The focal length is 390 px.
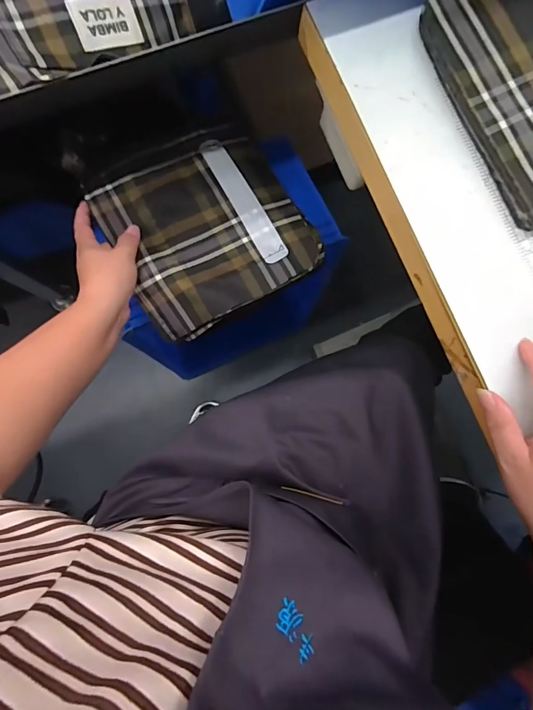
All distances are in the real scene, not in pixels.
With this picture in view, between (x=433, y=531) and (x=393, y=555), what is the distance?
0.189 ft

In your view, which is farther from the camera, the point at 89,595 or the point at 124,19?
the point at 124,19

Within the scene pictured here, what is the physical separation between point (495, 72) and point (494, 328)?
221 mm

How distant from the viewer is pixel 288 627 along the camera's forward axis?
0.691 ft

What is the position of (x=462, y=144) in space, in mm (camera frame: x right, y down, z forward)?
(176, -190, 345)

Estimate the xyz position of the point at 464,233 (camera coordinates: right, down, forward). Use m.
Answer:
(0.176, -0.109, 0.343)

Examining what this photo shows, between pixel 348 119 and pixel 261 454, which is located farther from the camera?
pixel 261 454

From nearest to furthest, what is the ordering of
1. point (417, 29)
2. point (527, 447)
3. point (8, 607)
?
point (8, 607), point (527, 447), point (417, 29)

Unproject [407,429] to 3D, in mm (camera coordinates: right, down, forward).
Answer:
(179, 95, 493)

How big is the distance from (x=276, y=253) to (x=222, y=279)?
7.5cm

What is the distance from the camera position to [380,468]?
19.43 inches

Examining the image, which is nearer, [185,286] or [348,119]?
[348,119]

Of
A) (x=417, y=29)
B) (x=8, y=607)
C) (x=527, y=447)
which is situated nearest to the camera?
(x=8, y=607)

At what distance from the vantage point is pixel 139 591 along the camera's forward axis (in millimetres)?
190

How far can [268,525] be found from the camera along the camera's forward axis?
242 millimetres

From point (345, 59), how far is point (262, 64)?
1.445 ft

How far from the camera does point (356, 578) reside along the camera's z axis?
0.28 metres

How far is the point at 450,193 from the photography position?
1.133ft

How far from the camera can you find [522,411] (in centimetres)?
32.6

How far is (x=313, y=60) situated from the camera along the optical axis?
0.37 metres

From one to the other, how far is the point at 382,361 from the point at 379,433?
0.313ft

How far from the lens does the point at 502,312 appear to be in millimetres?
339

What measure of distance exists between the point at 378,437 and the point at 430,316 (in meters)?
0.19
